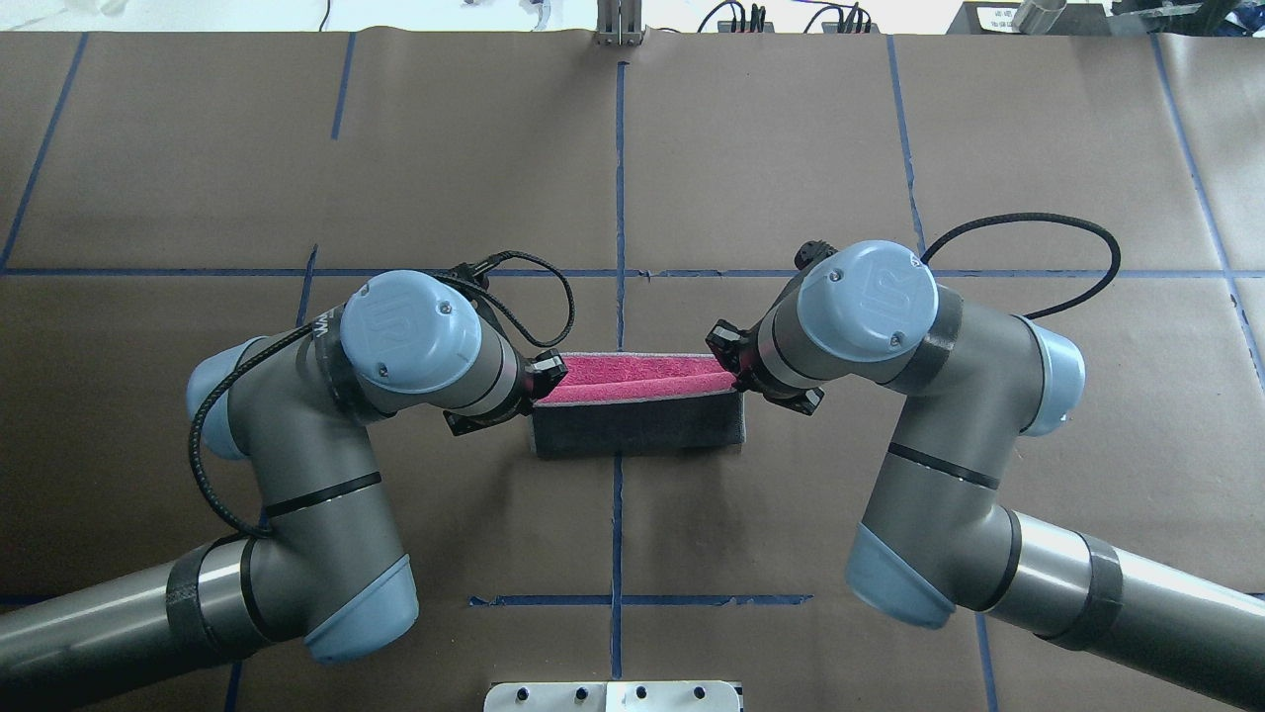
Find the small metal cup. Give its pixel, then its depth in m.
(1033, 16), 1.080 m
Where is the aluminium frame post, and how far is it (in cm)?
(618, 22), 99.2 cm
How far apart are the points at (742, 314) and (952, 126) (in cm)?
42.9
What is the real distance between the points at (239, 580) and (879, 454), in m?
0.659
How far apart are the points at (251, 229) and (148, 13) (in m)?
0.600
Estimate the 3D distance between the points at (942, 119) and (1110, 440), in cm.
48.4
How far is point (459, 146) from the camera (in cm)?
97.1
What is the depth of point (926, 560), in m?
0.451
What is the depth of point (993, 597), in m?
0.454
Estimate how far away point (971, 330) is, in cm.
45.3
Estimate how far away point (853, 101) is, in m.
0.994
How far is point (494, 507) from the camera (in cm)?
79.1
